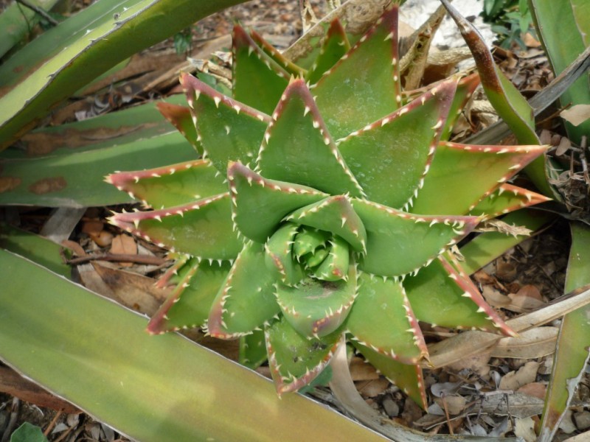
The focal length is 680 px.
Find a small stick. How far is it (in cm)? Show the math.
Position in the image: (118, 258)
Opposite edges: (66, 260), (166, 260)
Size in pixels = 166 - 66 = 100 px
Physical size ≈ 7.4 cm
Distance from the camera = focal length × physical size / size in pixels = 680 × 7.4 / 100 = 50.3 cm
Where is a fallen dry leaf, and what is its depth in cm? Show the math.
Position in the image: (528, 344)
Opposite edges: (491, 353), (556, 337)
Size in pixels = √((556 - 491)² + (353 - 337)²) = 67 px
Physical size ≈ 4.3 cm
Distance from the camera = focal length × physical size / size in pixels = 680 × 4.3 / 67 = 43.6 cm
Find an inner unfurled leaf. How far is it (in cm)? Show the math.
Position in the image: (399, 148)
Opposite edges: (363, 189), (453, 80)
Size in pixels = √((453 - 363)² + (189 - 80)²) = 141 px
Physical size ≈ 7.3 cm
Distance from the camera = focal length × physical size / size in pixels = 680 × 7.3 / 141 = 35.2 cm
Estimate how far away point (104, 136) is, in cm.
54.3
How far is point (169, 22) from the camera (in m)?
0.395
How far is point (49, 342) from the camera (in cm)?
42.0
